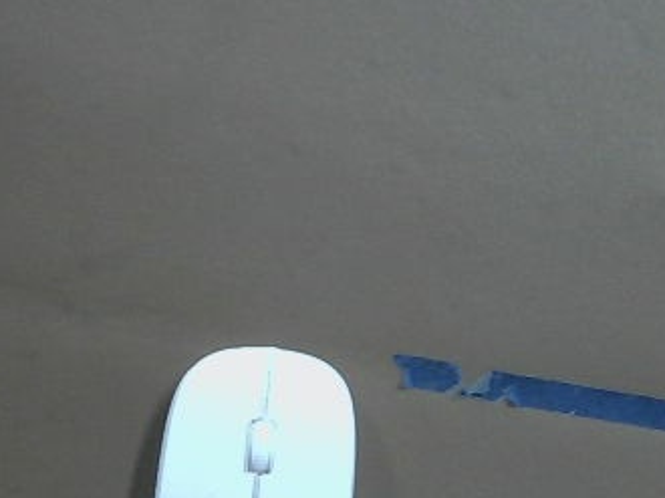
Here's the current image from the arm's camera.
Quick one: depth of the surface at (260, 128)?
about 285 millimetres

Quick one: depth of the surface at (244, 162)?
about 286 millimetres

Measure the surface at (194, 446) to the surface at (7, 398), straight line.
about 64 millimetres

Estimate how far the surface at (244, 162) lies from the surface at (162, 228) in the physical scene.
about 33 millimetres

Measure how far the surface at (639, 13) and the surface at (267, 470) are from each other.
about 177 millimetres

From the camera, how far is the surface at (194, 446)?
about 272 millimetres

